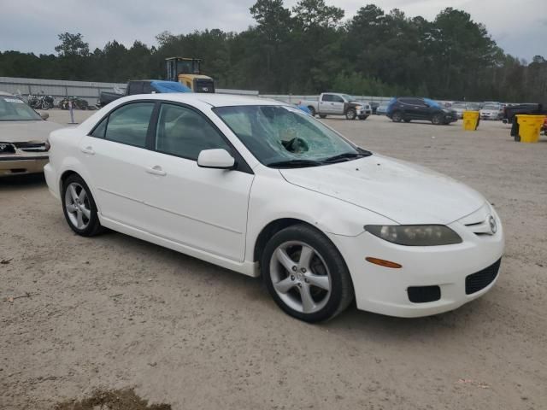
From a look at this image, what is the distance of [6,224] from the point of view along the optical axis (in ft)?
18.2

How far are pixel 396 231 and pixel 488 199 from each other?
16.3 feet

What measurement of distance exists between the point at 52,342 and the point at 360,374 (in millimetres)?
1919

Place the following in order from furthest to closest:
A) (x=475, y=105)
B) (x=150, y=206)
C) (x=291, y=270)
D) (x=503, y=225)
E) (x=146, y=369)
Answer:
(x=475, y=105) → (x=503, y=225) → (x=150, y=206) → (x=291, y=270) → (x=146, y=369)

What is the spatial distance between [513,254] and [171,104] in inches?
142

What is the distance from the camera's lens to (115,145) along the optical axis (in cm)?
448

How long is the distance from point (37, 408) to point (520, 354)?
280cm

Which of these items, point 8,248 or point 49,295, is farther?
point 8,248

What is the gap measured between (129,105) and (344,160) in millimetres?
2129

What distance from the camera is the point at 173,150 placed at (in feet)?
13.2

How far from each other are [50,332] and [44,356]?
293 mm

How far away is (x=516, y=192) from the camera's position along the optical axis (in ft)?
25.9

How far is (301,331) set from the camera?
3.20 m

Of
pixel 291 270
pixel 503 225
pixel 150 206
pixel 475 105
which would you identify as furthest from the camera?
pixel 475 105

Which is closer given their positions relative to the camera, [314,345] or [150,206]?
[314,345]

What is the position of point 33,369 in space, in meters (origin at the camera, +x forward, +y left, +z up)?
(2.76, 1.38, -0.95)

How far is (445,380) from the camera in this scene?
8.94ft

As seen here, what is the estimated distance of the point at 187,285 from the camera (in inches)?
154

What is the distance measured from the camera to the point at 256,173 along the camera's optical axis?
11.4 ft

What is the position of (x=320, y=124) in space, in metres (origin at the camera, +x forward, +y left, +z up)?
(4.70, -0.46, 0.79)

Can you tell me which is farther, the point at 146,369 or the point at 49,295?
the point at 49,295

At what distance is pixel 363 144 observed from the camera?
16.0 meters

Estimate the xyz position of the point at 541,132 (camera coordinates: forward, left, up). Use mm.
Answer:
(21438, -11959, 3223)
